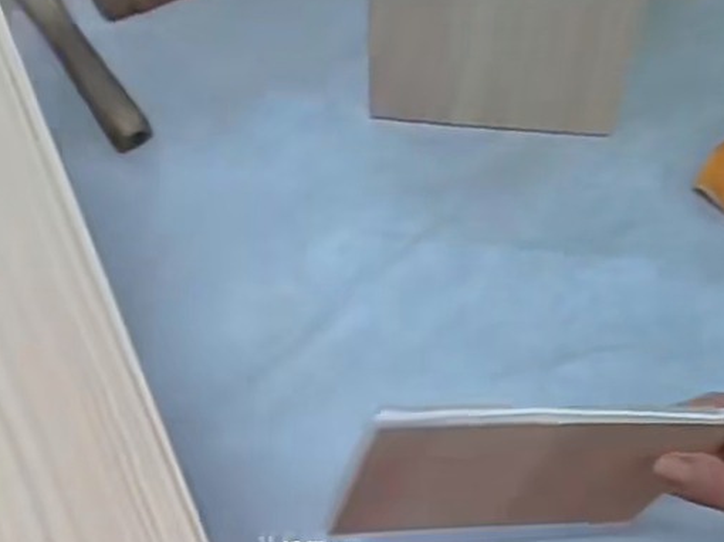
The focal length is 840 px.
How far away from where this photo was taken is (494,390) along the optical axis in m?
0.470

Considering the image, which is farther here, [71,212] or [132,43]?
[132,43]

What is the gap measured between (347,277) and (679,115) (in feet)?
0.784

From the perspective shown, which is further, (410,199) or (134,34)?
(134,34)

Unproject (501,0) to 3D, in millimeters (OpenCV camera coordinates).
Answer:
(80, -151, 481)

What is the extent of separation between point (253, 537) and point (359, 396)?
0.095 metres

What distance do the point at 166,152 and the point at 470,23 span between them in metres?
0.204

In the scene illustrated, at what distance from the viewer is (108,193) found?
52.7 cm

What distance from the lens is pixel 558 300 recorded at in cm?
48.8

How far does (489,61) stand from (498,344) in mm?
168

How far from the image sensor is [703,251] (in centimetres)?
49.7

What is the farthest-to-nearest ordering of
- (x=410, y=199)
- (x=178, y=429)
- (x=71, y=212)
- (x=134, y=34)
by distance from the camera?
(x=134, y=34)
(x=410, y=199)
(x=178, y=429)
(x=71, y=212)

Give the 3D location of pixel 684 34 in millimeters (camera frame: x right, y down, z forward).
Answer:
(214, -156, 555)

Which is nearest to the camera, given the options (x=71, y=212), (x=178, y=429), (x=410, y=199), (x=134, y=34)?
(x=71, y=212)

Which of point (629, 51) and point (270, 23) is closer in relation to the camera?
point (629, 51)

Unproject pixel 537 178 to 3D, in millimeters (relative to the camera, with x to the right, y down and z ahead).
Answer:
(110, -57, 526)

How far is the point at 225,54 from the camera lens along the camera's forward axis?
0.574m

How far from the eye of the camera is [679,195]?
20.13 inches

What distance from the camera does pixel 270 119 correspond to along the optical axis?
55.5 cm

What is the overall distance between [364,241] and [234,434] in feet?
0.461

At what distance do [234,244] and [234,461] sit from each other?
0.134 meters

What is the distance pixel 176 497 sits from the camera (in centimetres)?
35.1

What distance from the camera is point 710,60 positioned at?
1.821 feet
